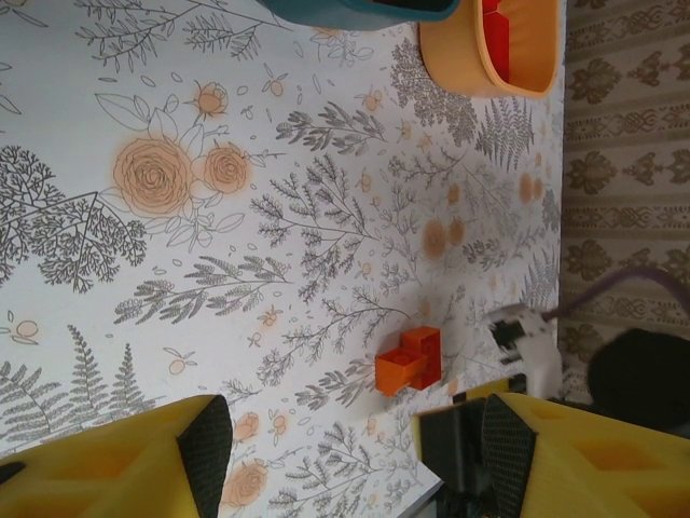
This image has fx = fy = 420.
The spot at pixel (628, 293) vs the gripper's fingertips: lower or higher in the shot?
The spot at pixel (628, 293) is higher in the shot.
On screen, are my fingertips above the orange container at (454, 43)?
No.
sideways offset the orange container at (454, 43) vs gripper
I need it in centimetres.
About 8.1 centimetres right, I think.
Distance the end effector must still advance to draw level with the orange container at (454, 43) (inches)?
12.0 inches in the pointing direction.
